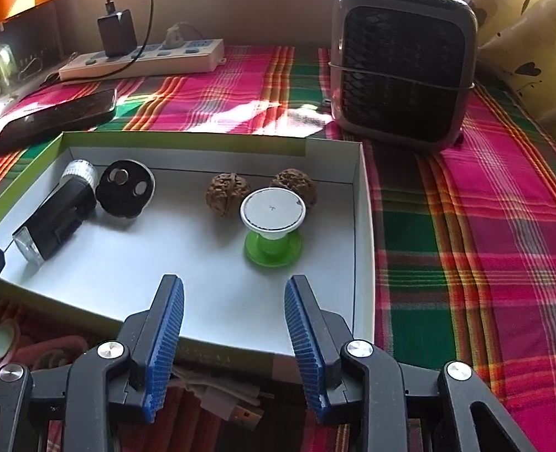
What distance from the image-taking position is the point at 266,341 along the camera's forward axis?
160 millimetres

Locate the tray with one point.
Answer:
(363, 215)

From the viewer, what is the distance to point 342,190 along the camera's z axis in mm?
232

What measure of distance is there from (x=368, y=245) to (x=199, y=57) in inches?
13.53

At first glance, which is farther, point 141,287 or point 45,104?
point 45,104

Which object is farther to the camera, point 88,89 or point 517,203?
point 88,89

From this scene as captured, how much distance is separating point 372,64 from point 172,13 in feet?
1.42

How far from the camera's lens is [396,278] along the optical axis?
18.7 cm

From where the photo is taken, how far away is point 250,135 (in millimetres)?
219

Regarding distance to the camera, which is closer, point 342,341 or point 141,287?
point 342,341

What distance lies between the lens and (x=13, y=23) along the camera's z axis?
1.233 feet

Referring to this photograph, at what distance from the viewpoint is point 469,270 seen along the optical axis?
7.37 inches

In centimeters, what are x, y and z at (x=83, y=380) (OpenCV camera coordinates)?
(-4.3, 3.7, 6.3)

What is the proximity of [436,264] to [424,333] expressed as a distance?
4.8 centimetres

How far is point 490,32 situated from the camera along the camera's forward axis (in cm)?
35.3

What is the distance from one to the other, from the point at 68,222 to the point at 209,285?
107 mm

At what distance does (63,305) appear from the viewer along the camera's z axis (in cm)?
12.7

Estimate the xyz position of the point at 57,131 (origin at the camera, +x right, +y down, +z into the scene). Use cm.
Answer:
(-23.3, -9.8, 29.9)
